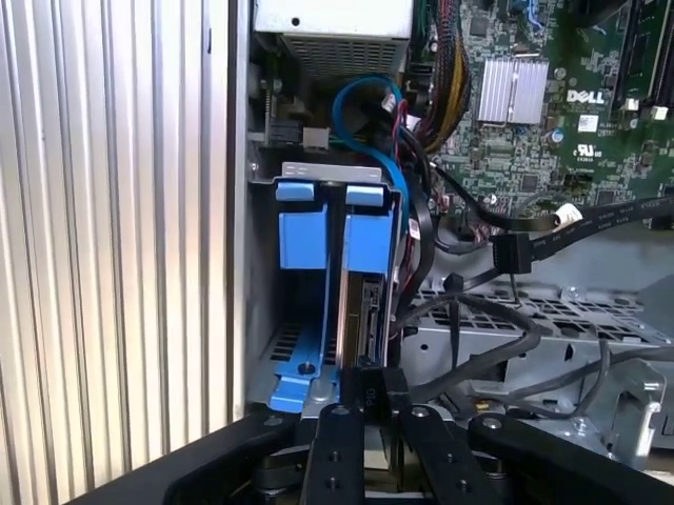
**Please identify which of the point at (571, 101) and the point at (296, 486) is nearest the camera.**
The point at (296, 486)

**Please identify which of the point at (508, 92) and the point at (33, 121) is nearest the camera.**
The point at (508, 92)

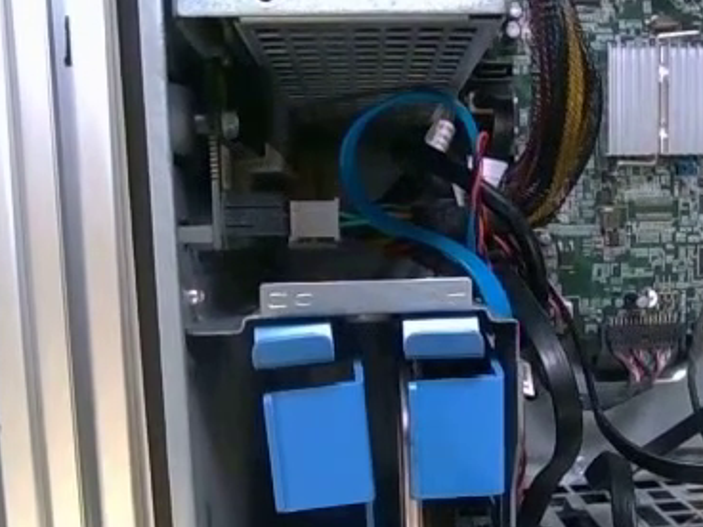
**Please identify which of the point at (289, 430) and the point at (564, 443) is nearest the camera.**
The point at (289, 430)

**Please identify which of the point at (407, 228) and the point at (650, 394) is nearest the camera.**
The point at (407, 228)

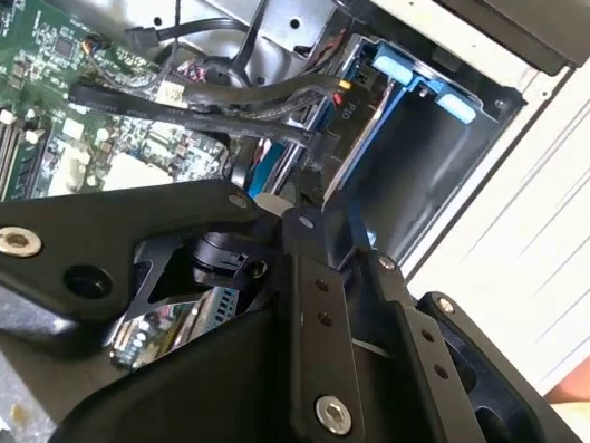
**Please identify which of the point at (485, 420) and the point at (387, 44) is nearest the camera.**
The point at (485, 420)

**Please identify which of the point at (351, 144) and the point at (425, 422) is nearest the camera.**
The point at (425, 422)

